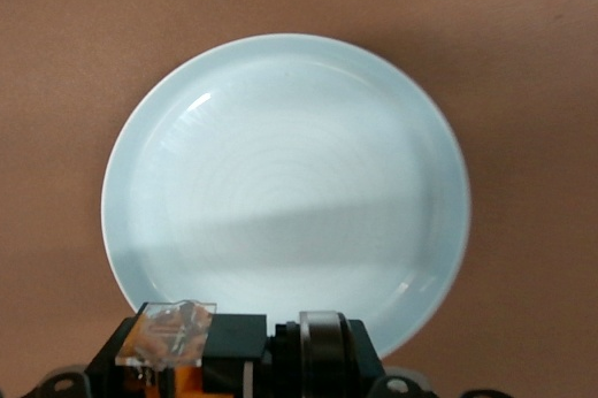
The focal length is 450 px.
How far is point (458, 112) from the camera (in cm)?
23.4
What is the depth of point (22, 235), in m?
0.248
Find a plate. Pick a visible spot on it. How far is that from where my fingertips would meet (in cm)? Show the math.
Where the fingertips would meet: pixel (242, 351), depth ≈ 16.4 cm
Plate: pixel (285, 178), depth ≈ 23.6 cm
Forward = object depth - fingertip depth = 23.6 - 16.4 = 7.2 cm
Right of the fingertips ≈ 1.8 cm
Down from the fingertips ≈ -6.5 cm
Distance = √(forward² + right² + down²) = √(7.2² + 1.8² + (-6.5)²) = 9.9 cm
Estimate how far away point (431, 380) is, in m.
0.272
